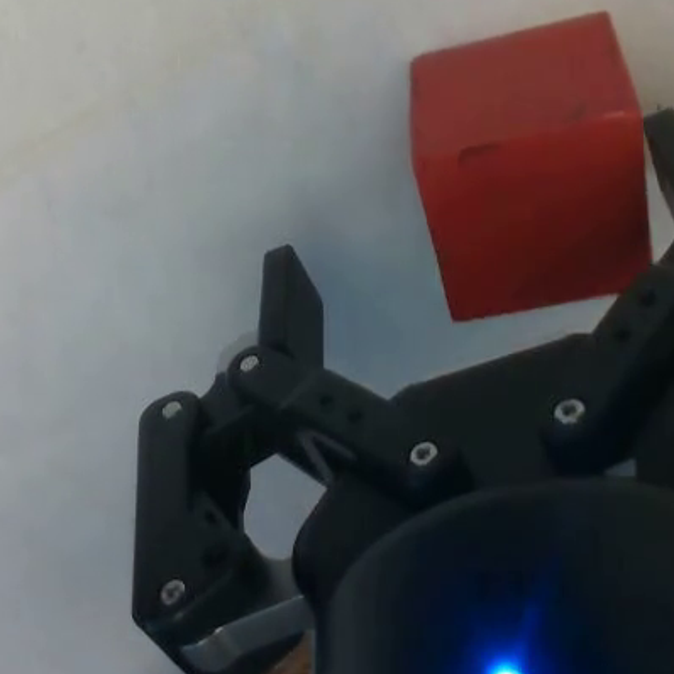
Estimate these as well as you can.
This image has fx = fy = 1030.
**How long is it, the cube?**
It comes to about 2.6 inches.

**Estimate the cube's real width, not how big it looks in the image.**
The cube: about 1.8 inches.

